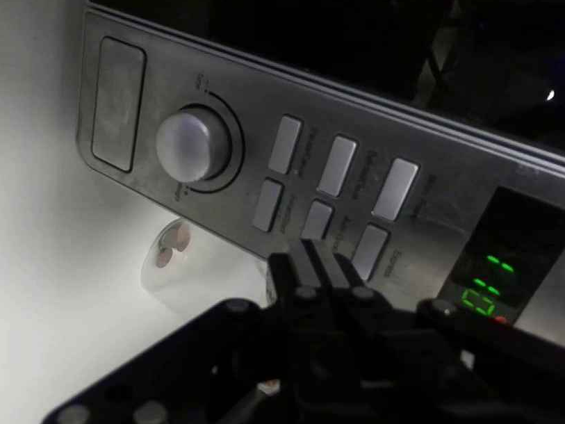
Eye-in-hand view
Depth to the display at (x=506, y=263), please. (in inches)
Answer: 6.4 inches.
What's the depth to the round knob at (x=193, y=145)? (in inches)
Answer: 7.5 inches.
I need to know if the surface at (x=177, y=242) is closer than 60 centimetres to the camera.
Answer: Yes.
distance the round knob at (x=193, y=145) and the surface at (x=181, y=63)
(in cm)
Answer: 3.3 centimetres.
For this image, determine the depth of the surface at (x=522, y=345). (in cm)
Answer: 11.8 centimetres.
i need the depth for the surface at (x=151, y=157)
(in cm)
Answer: 21.6 centimetres.
